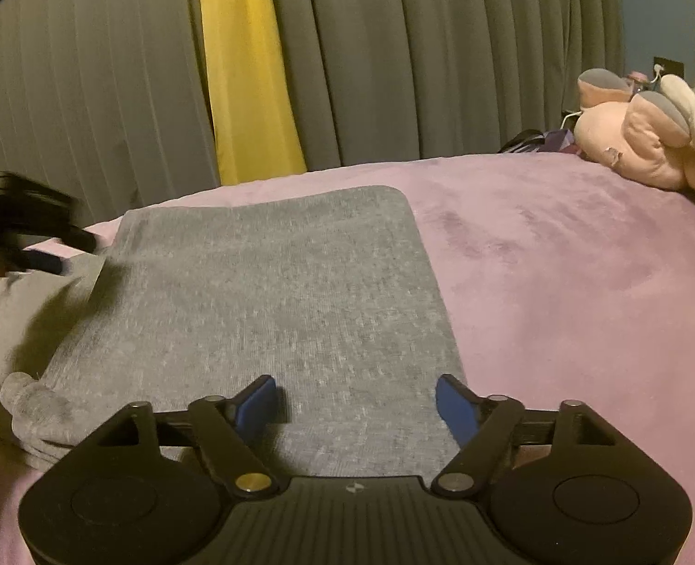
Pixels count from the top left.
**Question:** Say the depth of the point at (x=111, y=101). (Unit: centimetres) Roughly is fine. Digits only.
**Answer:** 86

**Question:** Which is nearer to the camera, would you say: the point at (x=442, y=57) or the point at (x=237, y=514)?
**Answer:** point at (x=237, y=514)

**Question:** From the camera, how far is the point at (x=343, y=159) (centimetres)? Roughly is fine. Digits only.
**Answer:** 105

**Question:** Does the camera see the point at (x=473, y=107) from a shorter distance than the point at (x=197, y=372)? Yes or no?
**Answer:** No

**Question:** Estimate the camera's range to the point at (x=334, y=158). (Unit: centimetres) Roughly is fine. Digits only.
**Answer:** 104

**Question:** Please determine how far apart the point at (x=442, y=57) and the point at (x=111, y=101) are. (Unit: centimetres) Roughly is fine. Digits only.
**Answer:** 110

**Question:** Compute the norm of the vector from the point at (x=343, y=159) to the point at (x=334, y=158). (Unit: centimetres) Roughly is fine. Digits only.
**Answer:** 3

